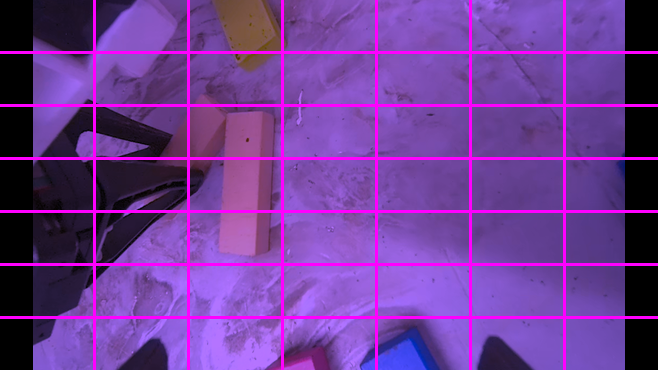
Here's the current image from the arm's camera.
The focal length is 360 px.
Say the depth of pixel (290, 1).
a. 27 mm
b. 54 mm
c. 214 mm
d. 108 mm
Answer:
c.
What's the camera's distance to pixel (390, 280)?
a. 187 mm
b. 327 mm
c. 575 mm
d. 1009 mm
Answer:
a.
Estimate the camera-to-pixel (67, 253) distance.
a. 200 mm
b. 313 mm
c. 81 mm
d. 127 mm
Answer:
d.
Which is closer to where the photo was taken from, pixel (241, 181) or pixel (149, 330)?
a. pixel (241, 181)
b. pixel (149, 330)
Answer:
a.
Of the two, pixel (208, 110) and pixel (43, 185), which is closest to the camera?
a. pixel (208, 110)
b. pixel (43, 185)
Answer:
b.
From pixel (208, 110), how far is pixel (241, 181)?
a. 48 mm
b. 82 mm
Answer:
a.
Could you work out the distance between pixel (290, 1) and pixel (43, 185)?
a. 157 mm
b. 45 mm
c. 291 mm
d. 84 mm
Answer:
a.
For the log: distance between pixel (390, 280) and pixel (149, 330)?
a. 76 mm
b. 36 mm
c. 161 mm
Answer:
c.
